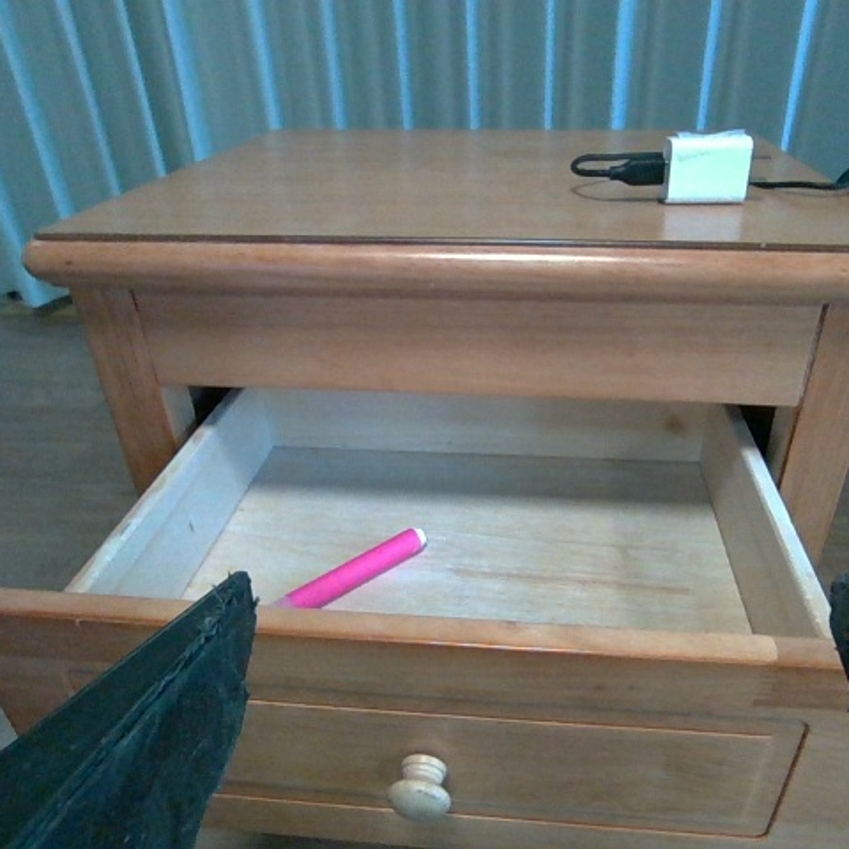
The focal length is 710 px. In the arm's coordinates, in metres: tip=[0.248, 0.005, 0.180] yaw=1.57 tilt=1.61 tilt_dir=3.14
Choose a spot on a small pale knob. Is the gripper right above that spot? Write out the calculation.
Small pale knob: pixel (418, 796)
Spot straight below the gripper: below the picture
Gap right in the picture: about -0.035 m
Gap up in the picture: about 0.095 m
Picture right, in the arm's axes = (cos(yaw), sin(yaw)) = (cos(1.57), sin(1.57)) = (0.001, 1.000)
Picture up, in the arm's axes = (-sin(yaw), cos(yaw)) = (-1.000, 0.001)
Move = gap right * picture right + gap up * picture up = -0.035 * (0.001, 1.000) + 0.095 * (-1.000, 0.001) = (-0.095, -0.035) m
Target = tip + move = (0.248, 0.005) + (-0.095, -0.035) = (0.153, -0.030) m
Length of the move = sqrt((-0.095)^2 + (-0.035)^2) = 0.101 m
Lined up (within 0.02 m)? 0.101 >= 0.02, so no
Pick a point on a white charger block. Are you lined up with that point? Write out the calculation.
White charger block: pixel (708, 167)
Spot straight below the gripper: below the picture
Gap right in the picture: about 0.129 m
Gap up in the picture: about 0.355 m
Picture right, in the arm's axes = (cos(yaw), sin(yaw)) = (cos(1.57), sin(1.57)) = (0.001, 1.000)
Picture up, in the arm's axes = (-sin(yaw), cos(yaw)) = (-1.000, 0.001)
Move = gap right * picture right + gap up * picture up = 0.129 * (0.001, 1.000) + 0.355 * (-1.000, 0.001) = (-0.355, 0.129) m
Target = tip + move = (0.248, 0.005) + (-0.355, 0.129) = (-0.107, 0.134) m
Length of the move = sqrt((-0.355)^2 + 0.129^2) = 0.378 m
Lined up (within 0.02 m)? 0.378 >= 0.02, so no
